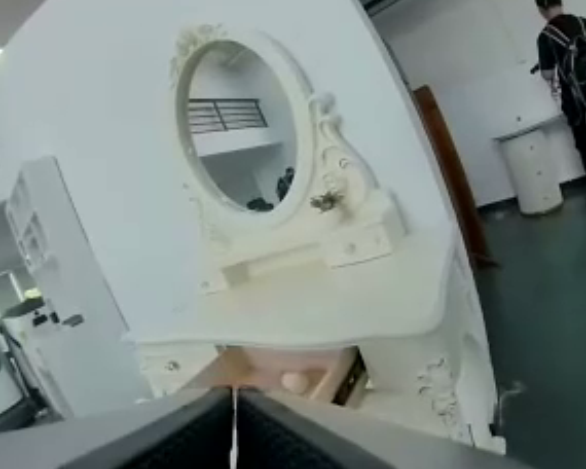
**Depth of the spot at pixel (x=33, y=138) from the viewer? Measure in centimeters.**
179.5 centimeters.

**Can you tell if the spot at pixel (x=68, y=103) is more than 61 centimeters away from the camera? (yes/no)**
Yes.

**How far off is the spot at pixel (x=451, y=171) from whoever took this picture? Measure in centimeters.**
197.3 centimeters.

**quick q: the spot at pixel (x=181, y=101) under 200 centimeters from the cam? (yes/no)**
Yes.

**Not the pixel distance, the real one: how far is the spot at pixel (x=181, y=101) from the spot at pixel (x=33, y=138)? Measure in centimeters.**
177.3 centimeters.

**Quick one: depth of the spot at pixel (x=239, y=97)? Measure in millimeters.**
918 millimeters.

